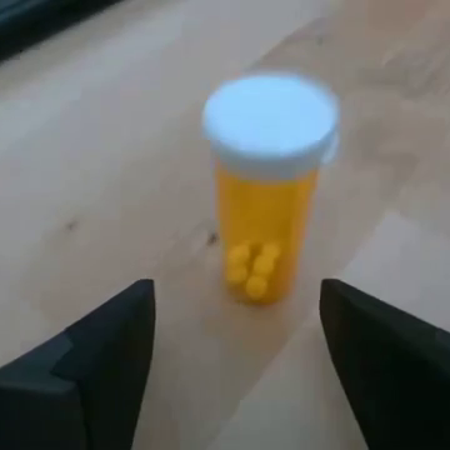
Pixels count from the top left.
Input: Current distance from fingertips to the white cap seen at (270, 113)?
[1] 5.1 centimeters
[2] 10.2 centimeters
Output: [1] 5.1 centimeters
